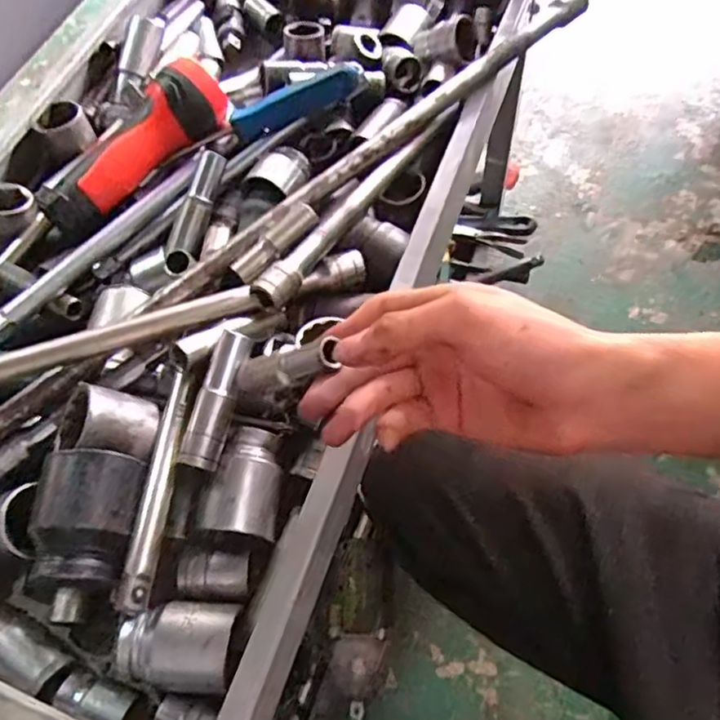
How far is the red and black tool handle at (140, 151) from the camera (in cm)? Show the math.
Edges: (43, 213), (217, 79)
Physical size ≈ 15.5 cm
Size in the image = sqrt((217 - 43)^2 + (213 - 79)^2) = 220 px
Focal length ≈ 630 px
Depth = focal length * physical size / size in the image = 630 * 15.5 / 220 = 44.4 cm
